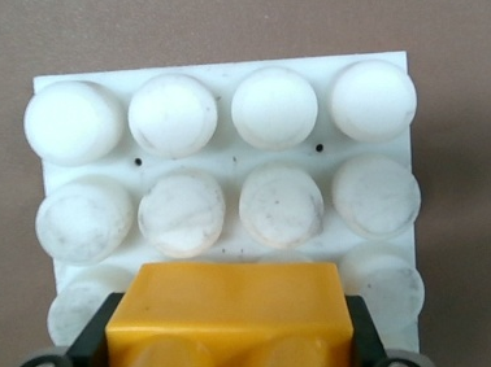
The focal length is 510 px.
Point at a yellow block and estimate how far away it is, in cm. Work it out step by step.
Location: (221, 348)
Edge pixels: (109, 348), (350, 348)
Apparent span = 350 - 109 = 241 px
Actual span: about 5.9 cm
Distance from the camera = focal length * actual span / apparent span = 510 * 5.9 / 241 = 12.5 cm
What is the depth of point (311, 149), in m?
0.17
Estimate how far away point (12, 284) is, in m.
0.18
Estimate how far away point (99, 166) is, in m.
0.17
